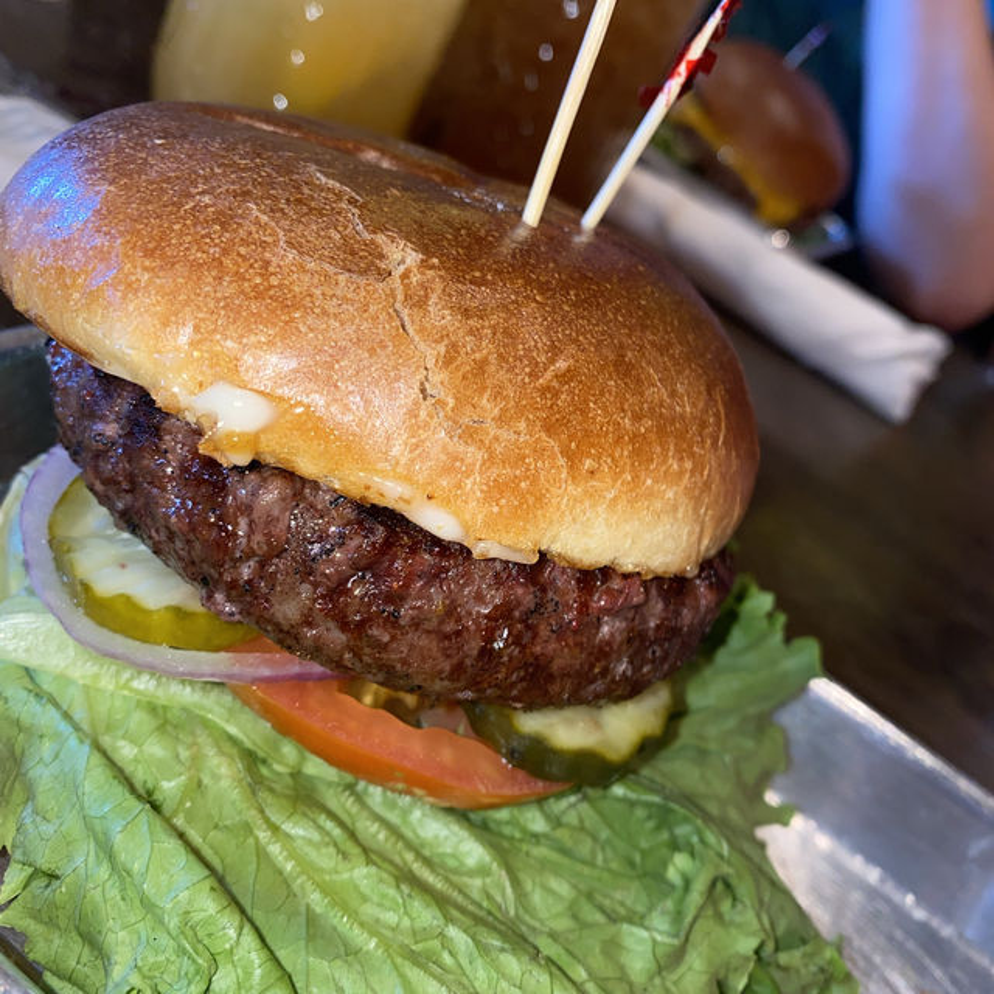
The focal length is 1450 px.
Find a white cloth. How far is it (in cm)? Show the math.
Pixel: (786, 292)
Endpoints: (625, 187), (923, 385)
Apparent size = sqrt((923 - 625)**2 + (385 - 187)**2) = 358 px
True size ~ 13.1 cm
Distance from the camera = focal length * true size / apparent size = 1450 * 13.1 / 358 = 53.1 cm
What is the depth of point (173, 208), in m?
0.234
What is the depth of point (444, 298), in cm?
23.5
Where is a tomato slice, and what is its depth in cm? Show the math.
Pixel: (390, 747)
Endpoints: (229, 685), (558, 791)
Apparent size = sqrt((558 - 229)**2 + (791 - 685)**2) = 346 px
True size ~ 6.5 cm
Distance from the camera = focal length * true size / apparent size = 1450 * 6.5 / 346 = 27.2 cm
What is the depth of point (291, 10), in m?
0.359
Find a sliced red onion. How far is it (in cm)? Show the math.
Pixel: (114, 642)
Endpoints: (20, 521), (322, 679)
Apparent size = sqrt((322 - 20)**2 + (679 - 521)**2) = 341 px
True size ~ 6.2 cm
Distance from the camera = focal length * true size / apparent size = 1450 * 6.2 / 341 = 26.4 cm
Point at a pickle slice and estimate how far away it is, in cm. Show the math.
Pixel: (578, 735)
Endpoints: (480, 736), (663, 730)
Apparent size = sqrt((663 - 480)**2 + (736 - 730)**2) = 183 px
True size ~ 3.6 cm
Distance from the camera = focal length * true size / apparent size = 1450 * 3.6 / 183 = 28.5 cm
